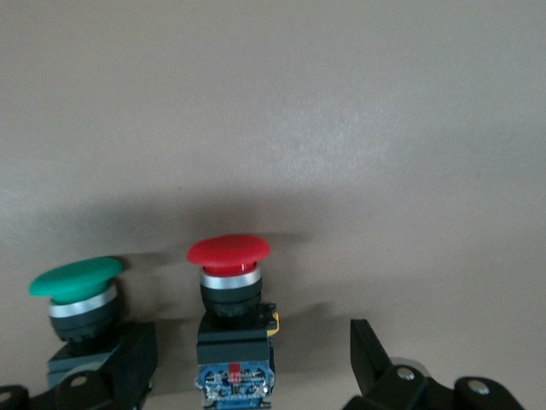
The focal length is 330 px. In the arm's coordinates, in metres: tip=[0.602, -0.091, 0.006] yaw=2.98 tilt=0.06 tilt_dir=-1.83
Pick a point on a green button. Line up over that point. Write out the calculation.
Green button: at (75, 277)
Spot straight below the gripper: (253, 326)
Gap right in the picture: about -0.082 m
Gap up in the picture: about 0.028 m
Picture right, in the arm's axes = (cos(yaw), sin(yaw)) = (cos(2.98), sin(2.98)) = (-0.987, 0.161)
Picture up, in the arm's axes = (-sin(yaw), cos(yaw)) = (-0.161, -0.987)
Move = gap right * picture right + gap up * picture up = -0.082 * (-0.987, 0.161) + 0.028 * (-0.161, -0.987) = (0.076, -0.041) m
New position = tip + move = (0.602, -0.091) + (0.076, -0.041) = (0.678, -0.132) m
Length of the move = sqrt(0.076^2 + (-0.041)^2) = 0.086 m
Lined up before moving (within 0.02 m)? 0.086 >= 0.02, so no
